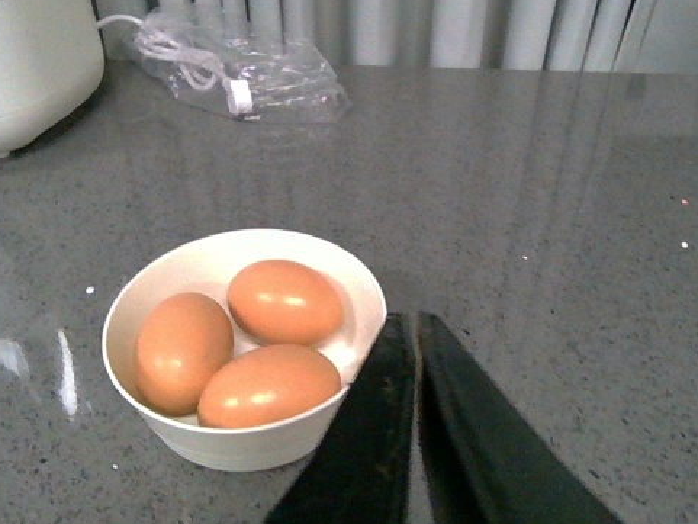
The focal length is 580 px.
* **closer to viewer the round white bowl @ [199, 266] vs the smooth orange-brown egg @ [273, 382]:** the smooth orange-brown egg
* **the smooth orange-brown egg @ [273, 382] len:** 5.4 cm
